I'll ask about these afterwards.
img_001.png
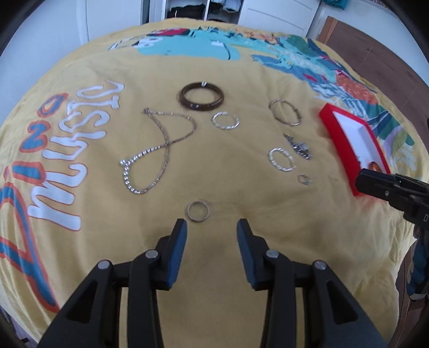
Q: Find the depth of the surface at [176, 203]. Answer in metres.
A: 0.153
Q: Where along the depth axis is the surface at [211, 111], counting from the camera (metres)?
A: 0.236
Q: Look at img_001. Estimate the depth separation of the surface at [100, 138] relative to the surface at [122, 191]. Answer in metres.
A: 0.026
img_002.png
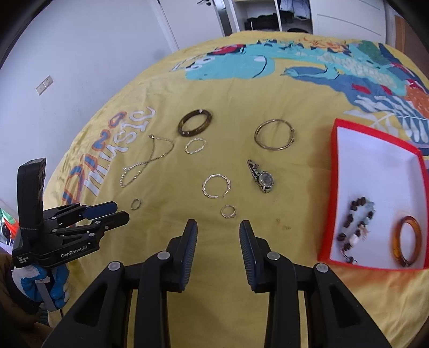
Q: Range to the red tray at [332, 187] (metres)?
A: 0.173
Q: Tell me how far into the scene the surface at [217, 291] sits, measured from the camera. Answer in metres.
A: 0.157
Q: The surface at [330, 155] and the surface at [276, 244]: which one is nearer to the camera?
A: surface at [276, 244]
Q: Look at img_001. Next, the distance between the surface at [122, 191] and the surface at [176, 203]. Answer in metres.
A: 0.057
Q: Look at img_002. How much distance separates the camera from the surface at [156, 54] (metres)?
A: 1.580
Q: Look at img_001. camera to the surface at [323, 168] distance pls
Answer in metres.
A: 0.223
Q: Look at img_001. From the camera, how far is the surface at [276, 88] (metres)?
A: 0.313
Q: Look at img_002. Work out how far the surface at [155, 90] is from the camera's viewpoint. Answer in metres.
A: 0.489
